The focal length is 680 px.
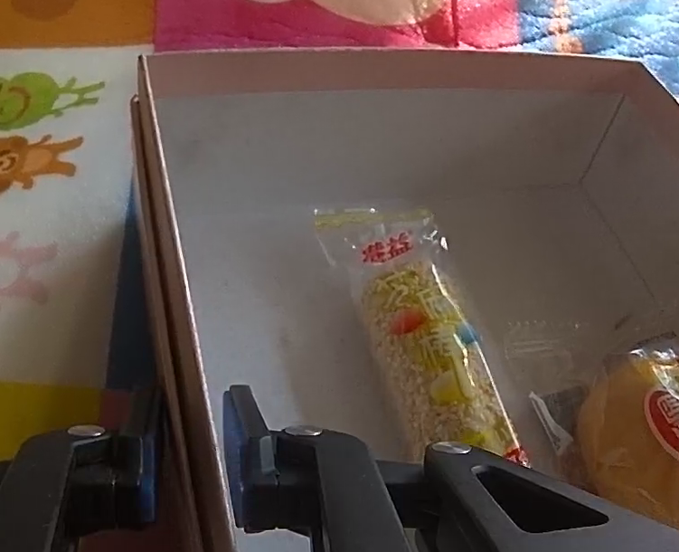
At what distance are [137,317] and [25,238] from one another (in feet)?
0.175

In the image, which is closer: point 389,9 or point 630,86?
point 630,86

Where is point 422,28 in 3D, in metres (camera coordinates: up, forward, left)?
(0.128, 0.341, -0.048)

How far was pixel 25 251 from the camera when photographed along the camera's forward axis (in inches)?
8.35

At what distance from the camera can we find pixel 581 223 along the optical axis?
0.254 meters

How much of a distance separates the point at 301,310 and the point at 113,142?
4.36 inches

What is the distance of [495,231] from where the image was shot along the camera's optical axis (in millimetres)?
240

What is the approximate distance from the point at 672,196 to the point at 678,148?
0.68 inches

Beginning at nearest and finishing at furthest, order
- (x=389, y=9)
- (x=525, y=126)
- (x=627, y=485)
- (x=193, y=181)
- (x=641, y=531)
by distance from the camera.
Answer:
1. (x=641, y=531)
2. (x=627, y=485)
3. (x=193, y=181)
4. (x=525, y=126)
5. (x=389, y=9)

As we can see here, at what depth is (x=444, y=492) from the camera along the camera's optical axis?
87 millimetres

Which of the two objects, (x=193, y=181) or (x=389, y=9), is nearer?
(x=193, y=181)

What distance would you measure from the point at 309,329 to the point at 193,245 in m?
0.046

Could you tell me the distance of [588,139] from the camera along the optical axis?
25.1 centimetres

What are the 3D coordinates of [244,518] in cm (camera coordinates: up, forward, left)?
(-3.6, 9.5, 1.3)

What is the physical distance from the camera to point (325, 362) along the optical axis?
0.641 feet

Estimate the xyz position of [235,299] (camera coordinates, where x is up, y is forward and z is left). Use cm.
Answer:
(-0.7, 20.0, 3.1)

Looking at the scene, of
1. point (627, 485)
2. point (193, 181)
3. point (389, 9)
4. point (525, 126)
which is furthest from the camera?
point (389, 9)

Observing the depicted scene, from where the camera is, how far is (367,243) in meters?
0.221

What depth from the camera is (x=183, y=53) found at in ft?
0.581

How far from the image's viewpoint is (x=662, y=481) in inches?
6.59

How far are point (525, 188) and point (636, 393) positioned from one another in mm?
101

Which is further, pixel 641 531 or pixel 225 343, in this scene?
pixel 225 343

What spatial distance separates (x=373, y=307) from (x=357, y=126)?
57 mm
